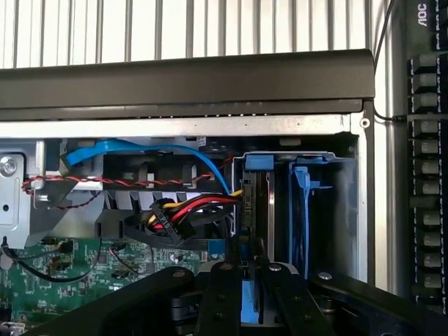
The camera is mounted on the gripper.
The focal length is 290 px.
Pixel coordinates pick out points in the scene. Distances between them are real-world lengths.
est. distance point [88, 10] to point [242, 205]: 36 cm
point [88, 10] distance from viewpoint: 37 cm
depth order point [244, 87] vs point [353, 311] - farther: point [244, 87]
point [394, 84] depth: 31 cm
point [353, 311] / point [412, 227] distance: 24 cm
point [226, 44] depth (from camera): 35 cm
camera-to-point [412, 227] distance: 28 cm
